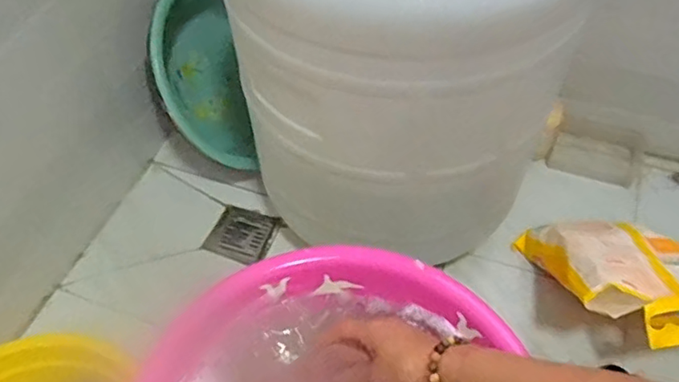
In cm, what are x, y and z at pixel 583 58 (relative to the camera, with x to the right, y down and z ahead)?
(43.8, -23.8, 105.4)

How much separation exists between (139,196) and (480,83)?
739 mm

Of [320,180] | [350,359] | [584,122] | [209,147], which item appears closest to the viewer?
[350,359]

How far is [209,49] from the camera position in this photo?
1.115 meters

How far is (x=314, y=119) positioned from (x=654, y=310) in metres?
0.485

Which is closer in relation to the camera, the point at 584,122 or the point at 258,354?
the point at 258,354

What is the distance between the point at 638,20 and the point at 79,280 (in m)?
1.037

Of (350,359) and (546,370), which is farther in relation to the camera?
(350,359)

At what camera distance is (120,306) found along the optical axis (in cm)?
97.9

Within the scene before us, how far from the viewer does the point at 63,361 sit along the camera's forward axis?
2.690ft

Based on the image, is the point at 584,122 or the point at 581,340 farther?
the point at 584,122

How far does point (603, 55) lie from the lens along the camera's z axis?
103.5 cm

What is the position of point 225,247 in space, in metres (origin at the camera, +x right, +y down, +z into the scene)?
(-0.204, 0.101, 1.043)

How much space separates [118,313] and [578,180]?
851 millimetres

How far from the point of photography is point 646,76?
1.031 m

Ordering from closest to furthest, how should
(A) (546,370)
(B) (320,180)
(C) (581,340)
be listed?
1. (A) (546,370)
2. (B) (320,180)
3. (C) (581,340)

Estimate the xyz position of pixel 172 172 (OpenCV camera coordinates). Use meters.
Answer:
(-0.322, -0.036, 1.131)

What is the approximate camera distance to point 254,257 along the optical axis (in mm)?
1030

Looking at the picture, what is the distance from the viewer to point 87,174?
105.0 cm

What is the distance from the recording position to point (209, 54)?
111.9 cm

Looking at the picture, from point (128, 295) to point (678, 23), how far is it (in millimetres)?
1010

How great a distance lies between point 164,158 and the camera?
3.753ft

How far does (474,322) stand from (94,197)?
78.1cm
